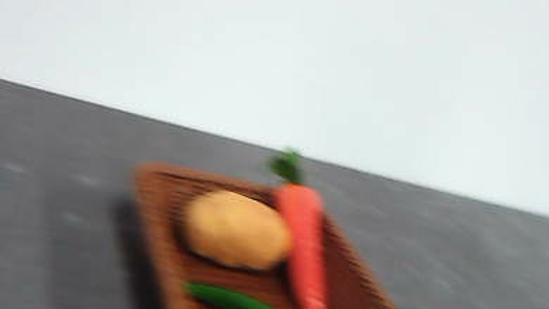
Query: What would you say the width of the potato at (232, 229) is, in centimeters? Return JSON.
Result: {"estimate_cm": 6.1}
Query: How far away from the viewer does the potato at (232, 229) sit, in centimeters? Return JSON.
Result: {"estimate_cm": 52.2}
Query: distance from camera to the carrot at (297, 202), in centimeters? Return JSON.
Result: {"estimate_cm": 57.7}
